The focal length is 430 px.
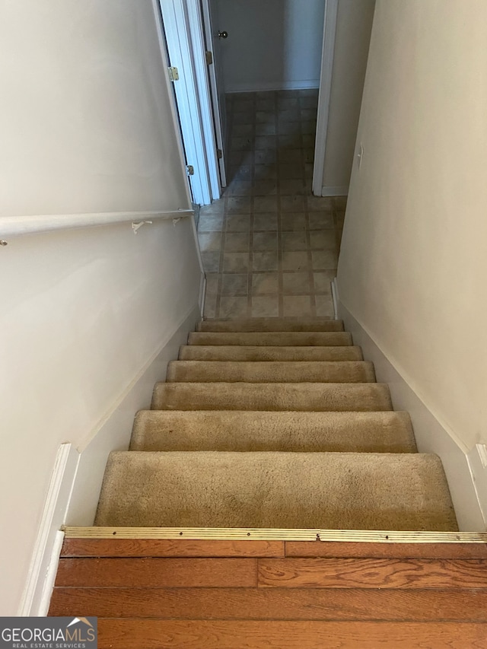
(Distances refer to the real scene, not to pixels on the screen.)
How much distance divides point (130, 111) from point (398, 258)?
1.17 m

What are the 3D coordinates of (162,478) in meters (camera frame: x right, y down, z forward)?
(-0.23, 0.44, 1.24)

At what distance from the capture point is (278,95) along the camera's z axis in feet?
16.5

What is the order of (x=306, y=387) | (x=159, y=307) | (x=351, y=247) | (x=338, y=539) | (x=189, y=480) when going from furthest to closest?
(x=351, y=247) → (x=159, y=307) → (x=306, y=387) → (x=189, y=480) → (x=338, y=539)

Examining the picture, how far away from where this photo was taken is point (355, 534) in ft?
3.36

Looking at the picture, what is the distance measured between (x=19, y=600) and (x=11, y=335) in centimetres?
55

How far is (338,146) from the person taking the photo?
141 inches

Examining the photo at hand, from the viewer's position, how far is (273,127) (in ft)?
15.2

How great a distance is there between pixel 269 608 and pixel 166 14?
3182mm

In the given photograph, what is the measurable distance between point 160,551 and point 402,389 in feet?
3.38

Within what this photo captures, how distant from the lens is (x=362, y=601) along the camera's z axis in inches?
36.9

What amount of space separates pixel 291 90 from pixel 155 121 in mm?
3722

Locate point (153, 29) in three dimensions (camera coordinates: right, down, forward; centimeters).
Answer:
(-41, -133, 194)

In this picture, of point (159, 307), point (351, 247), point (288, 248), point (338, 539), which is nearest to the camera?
point (338, 539)

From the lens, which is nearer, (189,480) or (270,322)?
(189,480)

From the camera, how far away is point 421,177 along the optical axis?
4.39ft

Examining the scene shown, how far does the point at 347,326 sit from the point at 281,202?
1.67 m

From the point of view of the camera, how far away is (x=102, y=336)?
135 cm

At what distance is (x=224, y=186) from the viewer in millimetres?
4090

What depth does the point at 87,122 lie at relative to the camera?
4.15ft

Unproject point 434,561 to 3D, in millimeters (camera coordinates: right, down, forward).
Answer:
(441, 547, 989)

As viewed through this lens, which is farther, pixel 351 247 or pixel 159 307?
pixel 351 247

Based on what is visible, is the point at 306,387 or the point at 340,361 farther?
the point at 340,361
